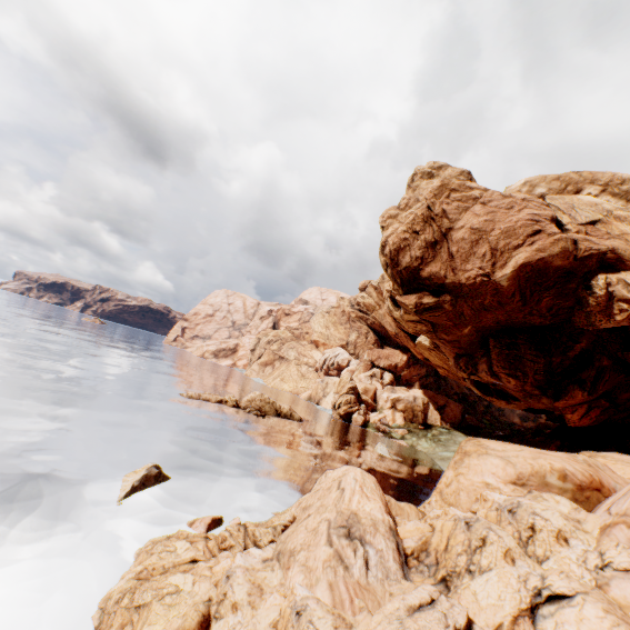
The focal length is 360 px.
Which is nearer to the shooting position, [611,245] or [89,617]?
[89,617]

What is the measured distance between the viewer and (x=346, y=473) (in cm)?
1057

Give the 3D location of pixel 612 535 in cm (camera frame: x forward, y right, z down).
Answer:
(747, 642, 475)

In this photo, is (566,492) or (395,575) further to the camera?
(566,492)

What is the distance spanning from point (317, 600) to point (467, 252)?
3443 centimetres

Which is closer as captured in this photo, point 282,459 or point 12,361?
point 282,459

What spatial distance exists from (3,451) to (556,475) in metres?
24.4

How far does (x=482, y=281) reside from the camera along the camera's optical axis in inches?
1358

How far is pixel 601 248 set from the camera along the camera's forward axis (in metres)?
31.4

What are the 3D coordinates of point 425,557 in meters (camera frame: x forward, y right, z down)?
(8.89, 2.81, 6.20)

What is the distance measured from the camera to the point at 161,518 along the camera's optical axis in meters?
16.2

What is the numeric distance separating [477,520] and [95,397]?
3463 centimetres

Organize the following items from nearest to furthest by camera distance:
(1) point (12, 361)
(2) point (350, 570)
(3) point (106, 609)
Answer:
(2) point (350, 570) → (3) point (106, 609) → (1) point (12, 361)

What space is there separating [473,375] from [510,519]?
125 ft

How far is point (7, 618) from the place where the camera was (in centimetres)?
943

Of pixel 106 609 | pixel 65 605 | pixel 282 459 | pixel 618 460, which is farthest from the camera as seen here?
pixel 282 459

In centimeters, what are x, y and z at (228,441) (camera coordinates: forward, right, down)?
(3117, -763, 1123)

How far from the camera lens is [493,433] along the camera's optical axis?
214ft

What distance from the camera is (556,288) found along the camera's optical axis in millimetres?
33470

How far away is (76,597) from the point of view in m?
10.7

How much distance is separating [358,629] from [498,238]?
34789mm

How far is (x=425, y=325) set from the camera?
4501 cm

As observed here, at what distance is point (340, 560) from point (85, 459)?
18194 mm
